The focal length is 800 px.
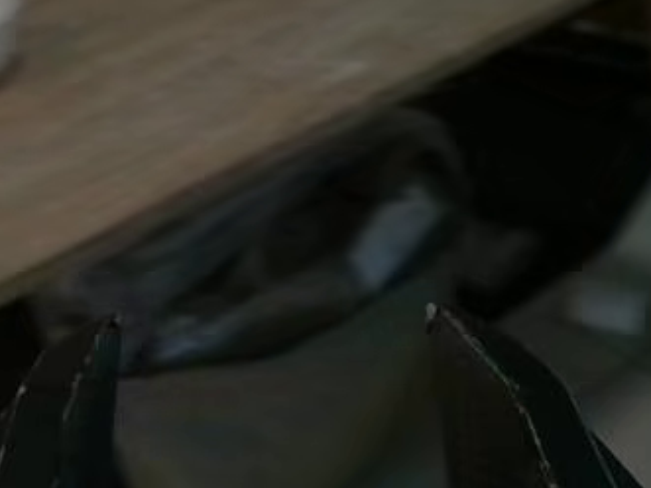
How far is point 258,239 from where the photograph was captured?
85.4cm

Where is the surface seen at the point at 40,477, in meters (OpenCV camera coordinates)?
(-0.026, 0.022, 0.072)

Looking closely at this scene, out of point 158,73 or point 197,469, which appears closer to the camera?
point 158,73

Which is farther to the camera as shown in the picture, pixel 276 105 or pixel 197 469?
pixel 197 469

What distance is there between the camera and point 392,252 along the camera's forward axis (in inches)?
33.71

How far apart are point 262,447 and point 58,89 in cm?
43.9

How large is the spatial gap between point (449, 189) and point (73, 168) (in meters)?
0.54

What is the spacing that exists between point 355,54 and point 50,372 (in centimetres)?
50.1

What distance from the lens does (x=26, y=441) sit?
0.07 meters

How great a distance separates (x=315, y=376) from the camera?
0.83m

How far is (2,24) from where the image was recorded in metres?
0.57

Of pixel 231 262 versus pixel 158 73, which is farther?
pixel 231 262

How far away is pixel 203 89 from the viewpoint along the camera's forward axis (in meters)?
0.54

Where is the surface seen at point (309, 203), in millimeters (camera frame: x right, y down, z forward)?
(-19, -44, 885)

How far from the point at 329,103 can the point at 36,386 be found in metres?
0.44

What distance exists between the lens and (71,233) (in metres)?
0.42

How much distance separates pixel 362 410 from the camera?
887 mm
